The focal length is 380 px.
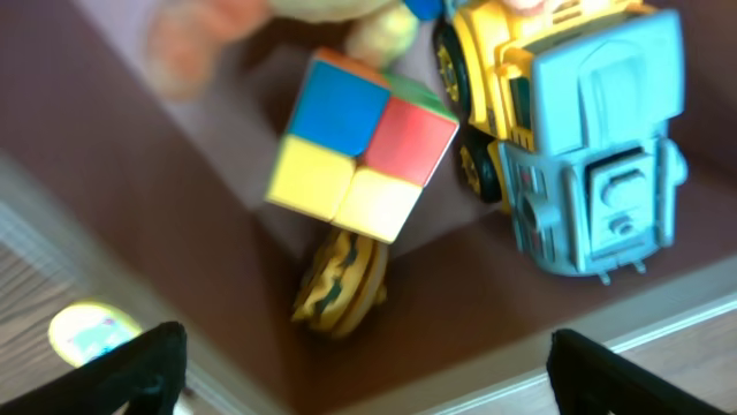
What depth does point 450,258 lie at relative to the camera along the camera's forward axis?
0.598 ft

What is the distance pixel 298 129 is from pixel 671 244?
0.134m

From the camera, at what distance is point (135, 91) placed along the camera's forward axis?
14.5 cm

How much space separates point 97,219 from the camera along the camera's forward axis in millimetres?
103

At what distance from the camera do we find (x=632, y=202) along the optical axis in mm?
111

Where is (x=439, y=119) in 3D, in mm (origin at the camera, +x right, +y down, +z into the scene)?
(22, -28, 116)

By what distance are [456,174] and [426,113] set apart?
0.072 meters

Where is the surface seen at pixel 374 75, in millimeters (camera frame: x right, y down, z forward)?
(2, -41, 115)

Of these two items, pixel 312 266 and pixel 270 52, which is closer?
pixel 270 52

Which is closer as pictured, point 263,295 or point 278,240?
point 263,295

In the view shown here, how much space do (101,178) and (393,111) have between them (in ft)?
0.294

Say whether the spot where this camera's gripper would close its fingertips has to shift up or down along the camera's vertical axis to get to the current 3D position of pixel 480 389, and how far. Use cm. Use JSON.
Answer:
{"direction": "down", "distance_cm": 2.6}

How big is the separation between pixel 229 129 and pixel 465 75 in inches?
4.06

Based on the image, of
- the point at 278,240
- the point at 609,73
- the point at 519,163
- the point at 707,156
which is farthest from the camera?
the point at 278,240

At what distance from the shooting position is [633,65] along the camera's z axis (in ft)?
0.314

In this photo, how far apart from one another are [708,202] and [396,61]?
0.129 m

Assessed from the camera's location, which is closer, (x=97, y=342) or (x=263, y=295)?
(x=263, y=295)

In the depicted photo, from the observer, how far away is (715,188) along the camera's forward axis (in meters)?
0.138

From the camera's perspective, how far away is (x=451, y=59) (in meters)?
0.129

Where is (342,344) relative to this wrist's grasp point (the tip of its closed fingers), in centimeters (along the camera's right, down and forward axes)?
(-1.1, 2.8, 7.5)

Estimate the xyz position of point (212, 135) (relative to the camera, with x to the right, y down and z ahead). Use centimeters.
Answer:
(-7.0, -3.3, 16.7)

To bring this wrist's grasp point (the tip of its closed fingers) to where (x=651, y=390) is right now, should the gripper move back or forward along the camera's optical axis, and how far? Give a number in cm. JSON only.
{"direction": "back", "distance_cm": 3.2}

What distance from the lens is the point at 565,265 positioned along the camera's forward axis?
0.427 ft

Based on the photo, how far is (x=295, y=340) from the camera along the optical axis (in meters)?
0.167

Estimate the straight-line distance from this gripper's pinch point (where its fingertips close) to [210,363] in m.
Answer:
0.056

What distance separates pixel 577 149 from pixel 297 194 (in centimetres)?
8.7

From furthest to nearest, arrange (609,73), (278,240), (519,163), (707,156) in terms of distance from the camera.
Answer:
(278,240) > (707,156) > (519,163) > (609,73)
